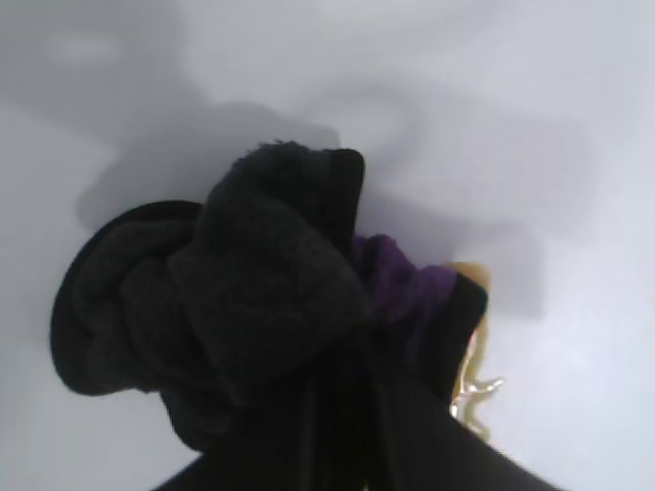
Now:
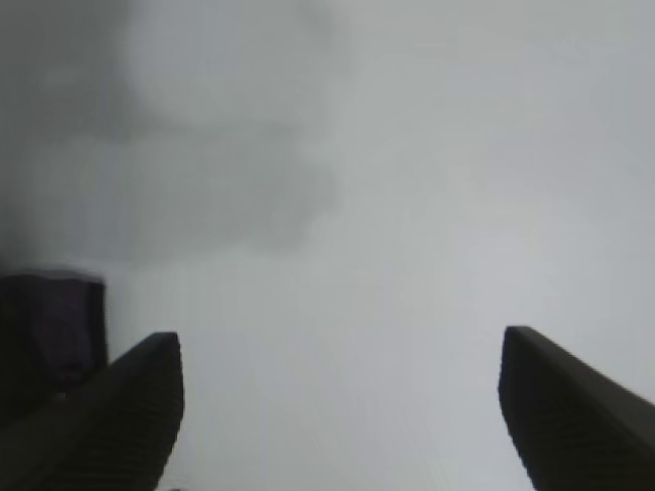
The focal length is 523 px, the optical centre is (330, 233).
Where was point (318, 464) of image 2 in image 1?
out of view
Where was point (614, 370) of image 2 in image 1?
out of view
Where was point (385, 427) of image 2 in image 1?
out of view
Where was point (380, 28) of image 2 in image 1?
out of view
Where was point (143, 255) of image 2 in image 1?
out of view
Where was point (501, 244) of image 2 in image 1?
out of view
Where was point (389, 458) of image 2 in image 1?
out of view
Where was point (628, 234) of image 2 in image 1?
out of view
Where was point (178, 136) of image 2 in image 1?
out of view
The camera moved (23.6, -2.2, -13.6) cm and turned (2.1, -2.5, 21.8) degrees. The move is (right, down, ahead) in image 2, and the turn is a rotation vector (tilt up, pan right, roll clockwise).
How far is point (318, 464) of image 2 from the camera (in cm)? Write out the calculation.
Match in image 1: out of view, so can't triangulate
Depth by eye ≈ 28.5 cm
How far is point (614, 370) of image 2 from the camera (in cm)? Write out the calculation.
Match in image 1: out of view, so can't triangulate
Depth by eye ≈ 27.8 cm
